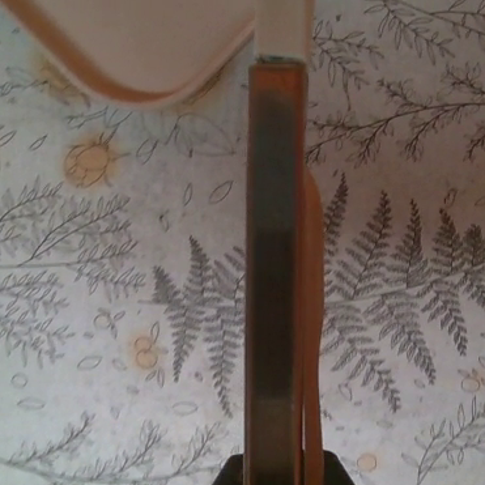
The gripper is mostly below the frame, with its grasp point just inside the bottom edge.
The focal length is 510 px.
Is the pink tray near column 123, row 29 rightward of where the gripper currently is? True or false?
False
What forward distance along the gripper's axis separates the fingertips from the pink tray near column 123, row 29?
15.4 centimeters
